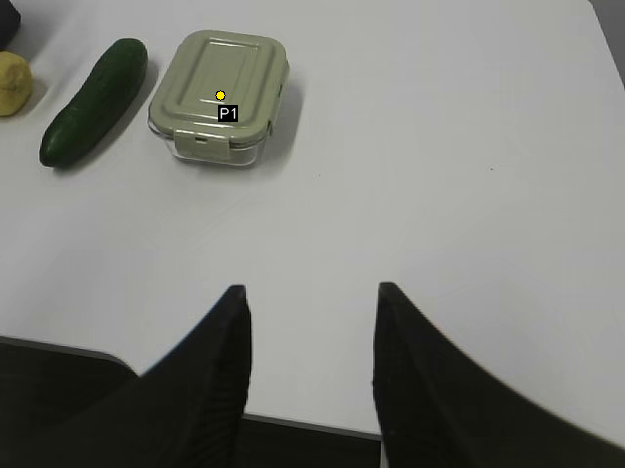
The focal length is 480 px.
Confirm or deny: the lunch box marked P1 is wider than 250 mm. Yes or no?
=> no
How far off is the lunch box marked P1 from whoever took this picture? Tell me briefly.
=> That's 415 mm.
